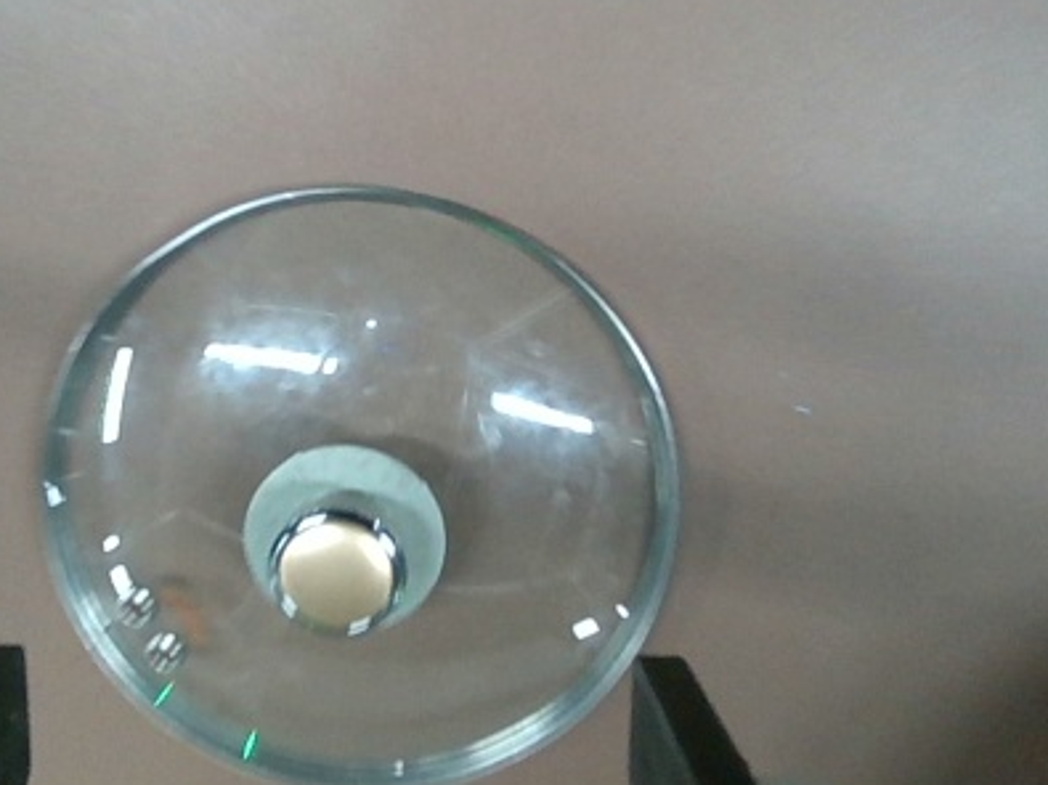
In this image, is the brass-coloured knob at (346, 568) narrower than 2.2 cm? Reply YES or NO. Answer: NO
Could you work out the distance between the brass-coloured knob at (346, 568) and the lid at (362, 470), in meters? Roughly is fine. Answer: 0.03
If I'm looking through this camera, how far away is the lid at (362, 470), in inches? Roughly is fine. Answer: 14
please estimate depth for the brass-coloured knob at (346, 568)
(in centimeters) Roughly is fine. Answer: 34
